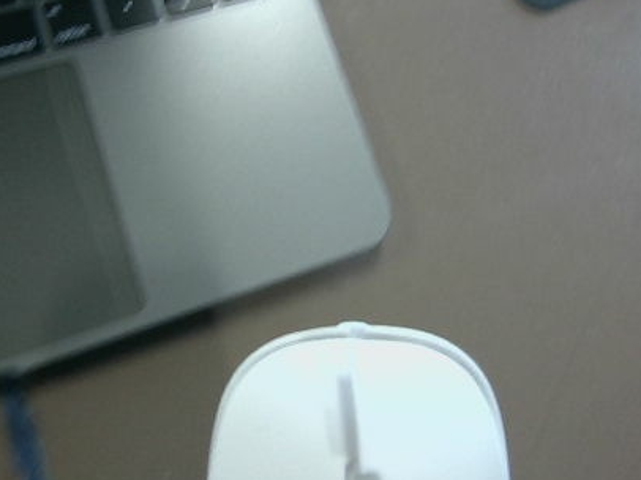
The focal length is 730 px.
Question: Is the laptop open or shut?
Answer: Open

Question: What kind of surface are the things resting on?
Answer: A plain brownish flat surface

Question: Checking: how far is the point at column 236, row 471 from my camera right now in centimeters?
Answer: 14.3

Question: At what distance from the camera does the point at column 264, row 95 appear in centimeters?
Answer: 25.1

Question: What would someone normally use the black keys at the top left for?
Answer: Typing

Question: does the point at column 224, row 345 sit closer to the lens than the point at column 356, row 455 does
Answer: no

